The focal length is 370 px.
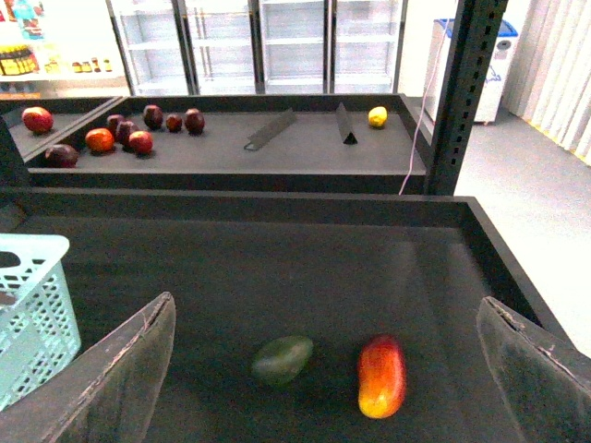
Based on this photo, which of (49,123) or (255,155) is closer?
(255,155)

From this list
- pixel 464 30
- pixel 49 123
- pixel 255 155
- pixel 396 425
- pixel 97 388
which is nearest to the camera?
pixel 97 388

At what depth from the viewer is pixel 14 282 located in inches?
19.40

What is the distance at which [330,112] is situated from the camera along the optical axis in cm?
150.6

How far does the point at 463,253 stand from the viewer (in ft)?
2.489

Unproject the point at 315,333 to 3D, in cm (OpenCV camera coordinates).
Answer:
(3.1, 17.0, 57.8)

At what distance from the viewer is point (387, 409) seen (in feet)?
1.490

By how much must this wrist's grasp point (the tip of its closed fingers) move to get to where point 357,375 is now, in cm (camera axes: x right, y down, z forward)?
(7.9, 18.6, 41.1)

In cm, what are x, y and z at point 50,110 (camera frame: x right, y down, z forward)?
(-114.0, -53.9, 169.2)

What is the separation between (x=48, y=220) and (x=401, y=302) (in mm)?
846

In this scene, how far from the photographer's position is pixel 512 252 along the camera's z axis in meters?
0.658

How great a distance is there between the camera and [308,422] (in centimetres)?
46.1

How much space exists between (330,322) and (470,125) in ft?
1.586

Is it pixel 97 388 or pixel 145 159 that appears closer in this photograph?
pixel 97 388

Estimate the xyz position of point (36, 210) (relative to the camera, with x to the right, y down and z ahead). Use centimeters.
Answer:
(-65.3, -3.8, 91.8)

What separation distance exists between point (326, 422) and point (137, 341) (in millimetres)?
448

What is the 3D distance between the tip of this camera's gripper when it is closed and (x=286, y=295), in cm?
56.9

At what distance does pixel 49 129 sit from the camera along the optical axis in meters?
1.475

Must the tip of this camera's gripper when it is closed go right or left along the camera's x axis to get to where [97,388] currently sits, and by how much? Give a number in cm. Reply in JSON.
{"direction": "left", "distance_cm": 4.4}

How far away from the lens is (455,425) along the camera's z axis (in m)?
0.453

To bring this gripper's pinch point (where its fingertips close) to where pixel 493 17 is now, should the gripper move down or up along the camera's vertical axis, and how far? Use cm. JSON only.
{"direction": "up", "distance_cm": 37.6}

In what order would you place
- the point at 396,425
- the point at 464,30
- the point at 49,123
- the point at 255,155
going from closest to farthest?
the point at 396,425 → the point at 464,30 → the point at 255,155 → the point at 49,123

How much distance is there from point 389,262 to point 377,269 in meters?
0.033

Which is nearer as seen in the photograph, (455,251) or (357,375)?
(357,375)

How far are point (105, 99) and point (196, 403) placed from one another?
1557 mm

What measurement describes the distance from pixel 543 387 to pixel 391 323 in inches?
21.50

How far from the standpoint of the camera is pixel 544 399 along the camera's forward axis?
77 mm
